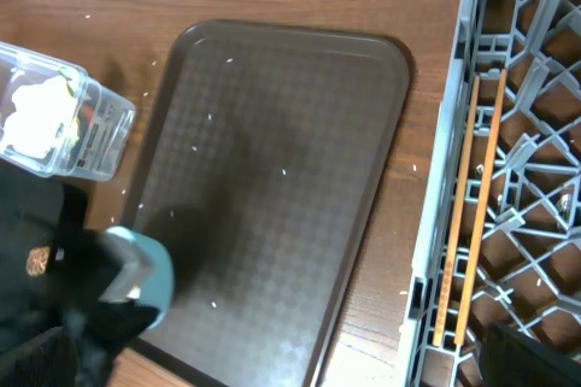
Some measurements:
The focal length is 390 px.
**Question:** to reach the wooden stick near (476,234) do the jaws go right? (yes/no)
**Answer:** Yes.

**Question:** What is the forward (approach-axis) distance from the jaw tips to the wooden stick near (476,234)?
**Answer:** Roughly 22.2 cm ahead of the tips.

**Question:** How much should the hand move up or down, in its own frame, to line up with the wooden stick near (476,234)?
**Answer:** Go 8.0 cm down.

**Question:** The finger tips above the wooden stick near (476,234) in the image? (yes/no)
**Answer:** No.

